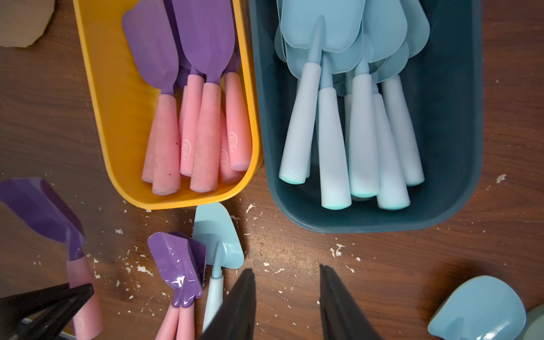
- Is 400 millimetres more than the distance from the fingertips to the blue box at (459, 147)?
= yep
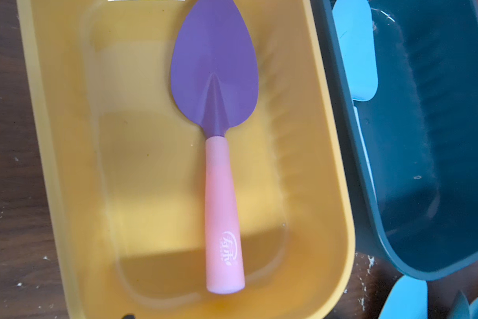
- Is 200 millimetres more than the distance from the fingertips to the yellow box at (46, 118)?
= yep
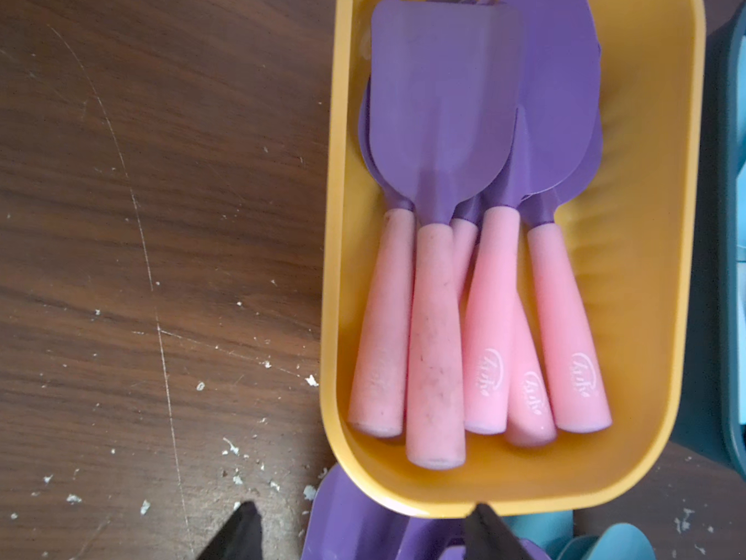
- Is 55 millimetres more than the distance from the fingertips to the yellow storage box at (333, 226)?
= nope
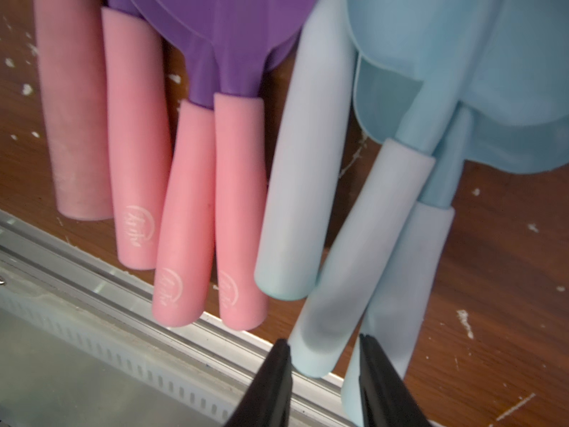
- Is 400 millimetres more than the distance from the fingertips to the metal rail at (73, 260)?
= yep
